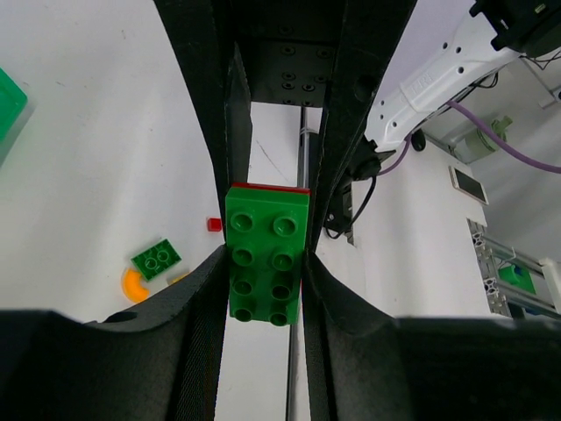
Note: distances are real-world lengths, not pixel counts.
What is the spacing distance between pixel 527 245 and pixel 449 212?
31.01 inches

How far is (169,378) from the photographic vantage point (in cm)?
6.7

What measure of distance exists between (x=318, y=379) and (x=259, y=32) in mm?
124

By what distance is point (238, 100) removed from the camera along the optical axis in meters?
0.141

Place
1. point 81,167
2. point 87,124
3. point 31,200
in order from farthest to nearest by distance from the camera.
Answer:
1. point 87,124
2. point 81,167
3. point 31,200

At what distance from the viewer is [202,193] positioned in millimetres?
484

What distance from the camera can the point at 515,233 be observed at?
1.389 metres

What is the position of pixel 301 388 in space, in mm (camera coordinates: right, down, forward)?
(29, 223, 434)

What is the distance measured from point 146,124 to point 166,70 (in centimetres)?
12.1

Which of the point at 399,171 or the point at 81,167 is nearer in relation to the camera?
the point at 81,167

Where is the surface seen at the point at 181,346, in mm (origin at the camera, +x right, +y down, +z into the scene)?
(-21, 29, 74)

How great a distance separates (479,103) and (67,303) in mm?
982

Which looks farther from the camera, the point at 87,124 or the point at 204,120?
the point at 87,124

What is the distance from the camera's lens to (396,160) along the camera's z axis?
2.611 ft

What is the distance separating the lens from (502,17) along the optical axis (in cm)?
35.3

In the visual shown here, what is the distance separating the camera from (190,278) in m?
0.106

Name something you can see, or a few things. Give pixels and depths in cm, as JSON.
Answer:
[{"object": "green studded plastic brick", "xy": [266, 254], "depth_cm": 13.7}]

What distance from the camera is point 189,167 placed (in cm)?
49.1
